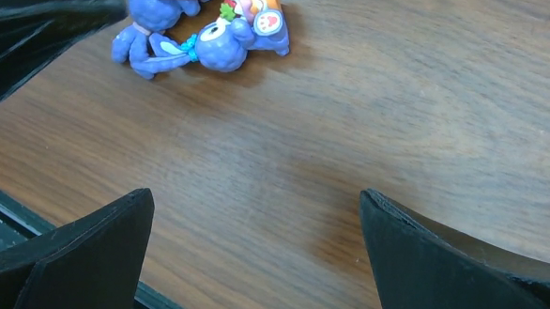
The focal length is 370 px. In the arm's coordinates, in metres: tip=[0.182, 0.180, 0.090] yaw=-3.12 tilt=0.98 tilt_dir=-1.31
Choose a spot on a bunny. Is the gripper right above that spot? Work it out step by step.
Bunny: at (221, 44)
Spot straight below the gripper: (299, 188)
Gap right in the image ≈ -0.034 m
Gap up in the image ≈ 0.080 m
Image right, in the arm's axes = (cos(yaw), sin(yaw)) = (cos(-3.12), sin(-3.12)) = (-1.000, -0.022)
Image up, in the arm's axes = (-sin(yaw), cos(yaw)) = (0.022, -1.000)
Move = gap right × image right + gap up × image up = -0.034 × (-1.000, -0.022) + 0.080 × (0.022, -1.000) = (0.036, -0.079) m
Goal = tip + move = (0.182, 0.180) + (0.036, -0.079) = (0.218, 0.101) m
Distance to move = √(0.036² + (-0.079)²) = 0.087 m
Lined up (within 0.02 m)? 0.087 ≥ 0.02, so no
